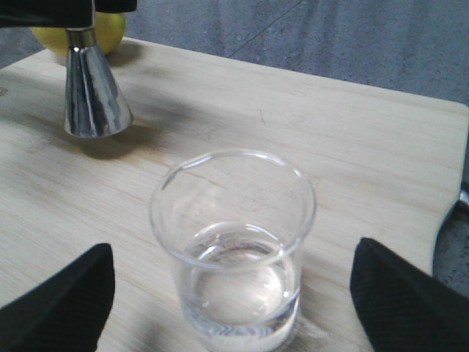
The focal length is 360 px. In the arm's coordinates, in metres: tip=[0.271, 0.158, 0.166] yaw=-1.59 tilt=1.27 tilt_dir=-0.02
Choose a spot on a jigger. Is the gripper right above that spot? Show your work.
Jigger: pixel (97, 108)
Where the gripper would land: (240, 319)
Offset right in the picture ~ -0.081 m
Offset up in the picture ~ 0.116 m
Picture right, in the arm's axes = (cos(yaw), sin(yaw)) = (cos(-1.59), sin(-1.59)) = (-0.019, -1.000)
Picture up, in the arm's axes = (-sin(yaw), cos(yaw)) = (1.000, -0.019)
Move = offset right * picture right + offset up * picture up = -0.081 * (-0.019, -1.000) + 0.116 * (1.000, -0.019) = (0.118, 0.079) m
Target = tip + move = (0.271, 0.158) + (0.118, 0.079) = (0.389, 0.237) m
Distance to move = sqrt(0.118**2 + 0.079**2) = 0.142 m
Lined up (within 0.02 m)? 0.142 >= 0.02, so no
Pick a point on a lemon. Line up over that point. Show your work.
Lemon: pixel (110, 25)
Where the gripper would land: (240, 319)
Offset right in the picture ~ -0.105 m
Offset up in the picture ~ 0.245 m
Picture right, in the arm's axes = (cos(yaw), sin(yaw)) = (cos(-1.59), sin(-1.59)) = (-0.019, -1.000)
Picture up, in the arm's axes = (-sin(yaw), cos(yaw)) = (1.000, -0.019)
Move = offset right * picture right + offset up * picture up = -0.105 * (-0.019, -1.000) + 0.245 * (1.000, -0.019) = (0.247, 0.100) m
Target = tip + move = (0.271, 0.158) + (0.247, 0.100) = (0.518, 0.258) m
Distance to move = sqrt(0.247**2 + 0.100**2) = 0.266 m
Lined up already (within 0.02 m)? 0.266 >= 0.02, so no
